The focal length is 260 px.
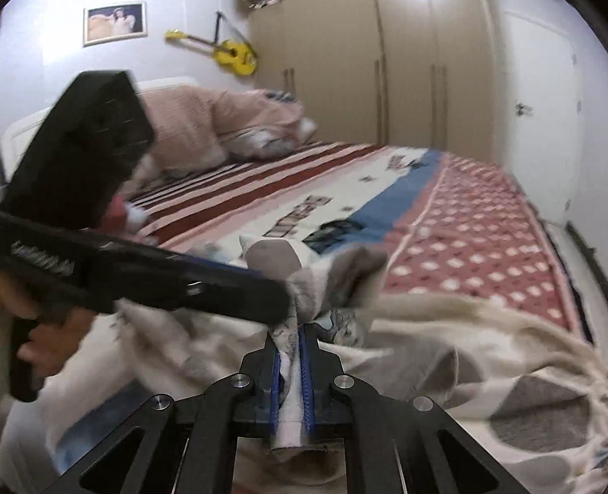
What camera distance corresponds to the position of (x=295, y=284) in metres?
0.127

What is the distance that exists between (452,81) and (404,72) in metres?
0.359

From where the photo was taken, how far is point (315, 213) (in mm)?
449

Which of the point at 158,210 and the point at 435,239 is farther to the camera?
the point at 158,210

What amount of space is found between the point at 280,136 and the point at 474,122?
143.6 cm

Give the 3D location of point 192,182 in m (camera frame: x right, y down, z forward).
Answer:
(-0.392, -0.237, 0.835)

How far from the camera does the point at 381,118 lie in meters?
1.739

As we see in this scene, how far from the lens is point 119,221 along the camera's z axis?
0.929 feet

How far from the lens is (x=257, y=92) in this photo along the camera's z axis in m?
0.966

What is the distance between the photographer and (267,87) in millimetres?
2103

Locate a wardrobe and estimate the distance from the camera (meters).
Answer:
[397, 65], 1.465 meters

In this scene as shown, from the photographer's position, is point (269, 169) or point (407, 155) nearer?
point (269, 169)

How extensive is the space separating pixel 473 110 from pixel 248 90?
2.002 m

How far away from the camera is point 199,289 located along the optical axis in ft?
0.267

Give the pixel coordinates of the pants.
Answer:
(439, 358)

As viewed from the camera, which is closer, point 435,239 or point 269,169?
point 435,239

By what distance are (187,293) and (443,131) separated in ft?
6.590

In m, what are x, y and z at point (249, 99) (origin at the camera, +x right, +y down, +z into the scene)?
(-0.206, -0.594, 0.890)

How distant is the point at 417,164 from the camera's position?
0.805m
